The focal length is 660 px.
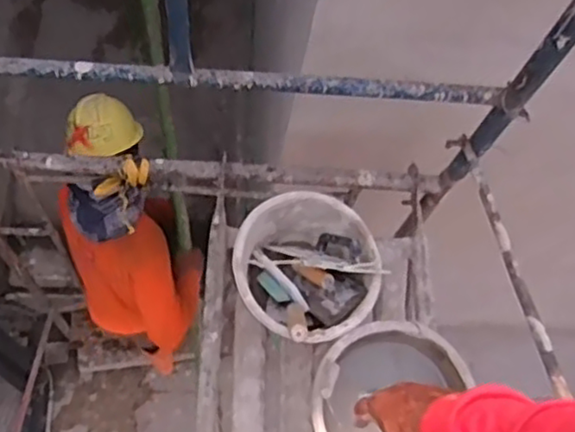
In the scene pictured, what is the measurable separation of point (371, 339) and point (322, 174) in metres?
0.44

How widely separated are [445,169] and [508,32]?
1.061 ft

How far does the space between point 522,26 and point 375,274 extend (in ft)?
1.85

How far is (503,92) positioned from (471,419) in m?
0.79

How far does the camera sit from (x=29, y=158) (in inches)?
57.46

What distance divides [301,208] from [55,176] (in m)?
0.65

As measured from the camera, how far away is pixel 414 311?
1.46m

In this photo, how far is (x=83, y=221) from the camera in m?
1.78

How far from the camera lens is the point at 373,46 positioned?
1387 mm

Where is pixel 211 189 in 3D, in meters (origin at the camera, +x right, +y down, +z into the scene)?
(-0.190, -0.066, 1.573)

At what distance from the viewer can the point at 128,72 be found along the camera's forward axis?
1.14m

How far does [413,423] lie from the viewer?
61.6cm

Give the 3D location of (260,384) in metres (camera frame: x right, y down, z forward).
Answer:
(-0.062, 0.334, 1.352)

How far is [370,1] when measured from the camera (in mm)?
1254

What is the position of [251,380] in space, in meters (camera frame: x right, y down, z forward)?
(-0.080, 0.327, 1.352)

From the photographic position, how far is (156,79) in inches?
45.33

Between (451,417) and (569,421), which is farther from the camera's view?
(451,417)

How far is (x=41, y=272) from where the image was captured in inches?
105.04

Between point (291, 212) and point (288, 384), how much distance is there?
1.130 feet
